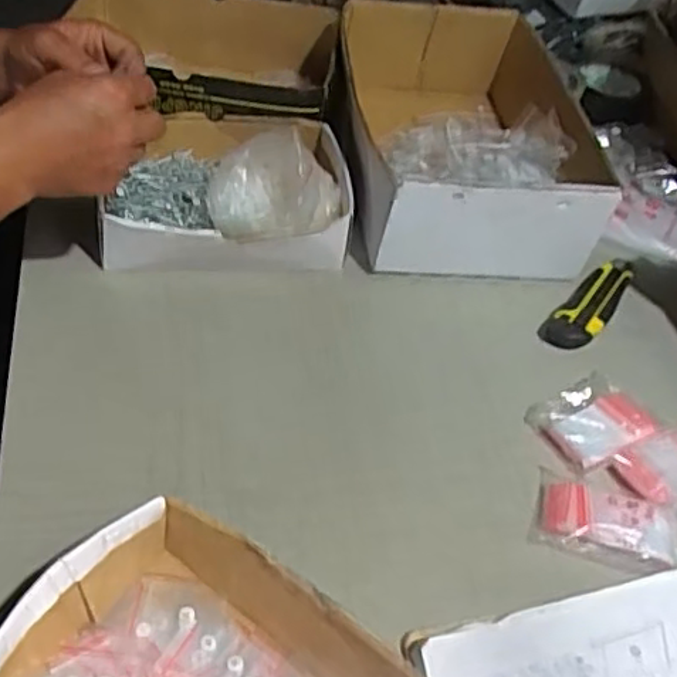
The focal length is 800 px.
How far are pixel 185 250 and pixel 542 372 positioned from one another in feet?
1.061

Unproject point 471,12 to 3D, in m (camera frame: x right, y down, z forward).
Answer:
(0.132, -0.339, 0.859)

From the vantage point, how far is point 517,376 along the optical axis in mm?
697

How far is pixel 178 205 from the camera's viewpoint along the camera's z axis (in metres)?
0.722

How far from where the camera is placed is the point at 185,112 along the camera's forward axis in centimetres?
79.3

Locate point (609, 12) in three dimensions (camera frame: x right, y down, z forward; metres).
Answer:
(0.321, -0.400, 1.039)

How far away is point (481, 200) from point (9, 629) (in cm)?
48.9

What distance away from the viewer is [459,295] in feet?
2.416

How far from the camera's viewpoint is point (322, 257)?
0.719 m

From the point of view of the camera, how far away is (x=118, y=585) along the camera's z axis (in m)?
0.497

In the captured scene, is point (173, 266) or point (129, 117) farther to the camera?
point (173, 266)

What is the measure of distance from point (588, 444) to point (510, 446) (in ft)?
0.183

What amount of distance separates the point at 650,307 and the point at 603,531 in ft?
0.861

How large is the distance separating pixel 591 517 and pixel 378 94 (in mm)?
551

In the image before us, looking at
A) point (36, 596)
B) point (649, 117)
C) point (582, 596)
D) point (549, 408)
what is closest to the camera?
point (36, 596)

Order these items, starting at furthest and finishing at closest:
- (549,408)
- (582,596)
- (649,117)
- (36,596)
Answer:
(649,117)
(549,408)
(582,596)
(36,596)

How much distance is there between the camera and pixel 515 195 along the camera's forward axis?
2.284ft

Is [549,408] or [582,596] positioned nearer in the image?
[582,596]

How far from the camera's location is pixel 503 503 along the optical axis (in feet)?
2.010

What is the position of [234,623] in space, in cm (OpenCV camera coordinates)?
(-6.8, 18.0, 50.4)

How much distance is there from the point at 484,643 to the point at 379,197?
36.9 cm

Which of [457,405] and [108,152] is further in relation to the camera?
[457,405]

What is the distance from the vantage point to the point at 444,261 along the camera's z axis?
0.739m
